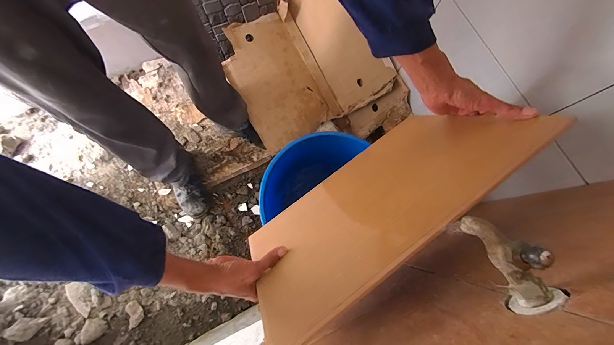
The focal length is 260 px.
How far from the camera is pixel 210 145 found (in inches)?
38.67

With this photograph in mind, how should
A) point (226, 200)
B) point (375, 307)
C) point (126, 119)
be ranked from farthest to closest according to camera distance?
point (226, 200)
point (126, 119)
point (375, 307)

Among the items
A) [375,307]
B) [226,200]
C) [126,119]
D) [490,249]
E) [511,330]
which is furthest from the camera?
[226,200]

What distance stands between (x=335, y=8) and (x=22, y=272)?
91.9 cm

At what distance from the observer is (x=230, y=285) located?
0.35 meters

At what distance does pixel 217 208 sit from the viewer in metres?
0.93

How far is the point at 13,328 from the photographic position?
739mm

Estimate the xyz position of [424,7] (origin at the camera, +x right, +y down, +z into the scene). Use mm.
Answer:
(144, -202, 315)

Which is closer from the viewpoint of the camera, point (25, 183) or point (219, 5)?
point (25, 183)

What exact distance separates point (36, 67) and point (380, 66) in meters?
0.76

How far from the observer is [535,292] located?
0.679 ft

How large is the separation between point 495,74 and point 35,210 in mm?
672

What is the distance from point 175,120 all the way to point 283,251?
2.770ft

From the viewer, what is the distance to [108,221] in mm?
259

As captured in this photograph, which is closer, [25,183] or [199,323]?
[25,183]

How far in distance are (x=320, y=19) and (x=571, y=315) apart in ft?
3.13

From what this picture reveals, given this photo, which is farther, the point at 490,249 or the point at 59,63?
the point at 59,63

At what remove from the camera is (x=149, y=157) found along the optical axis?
72.6 cm

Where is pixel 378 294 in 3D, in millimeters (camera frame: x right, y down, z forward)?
(112, 190, 401)

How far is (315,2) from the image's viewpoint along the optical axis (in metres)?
0.87

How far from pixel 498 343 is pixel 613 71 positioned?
1.572ft

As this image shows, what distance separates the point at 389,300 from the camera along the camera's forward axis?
37.2cm

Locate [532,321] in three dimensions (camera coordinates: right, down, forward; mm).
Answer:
(171, 113, 195)
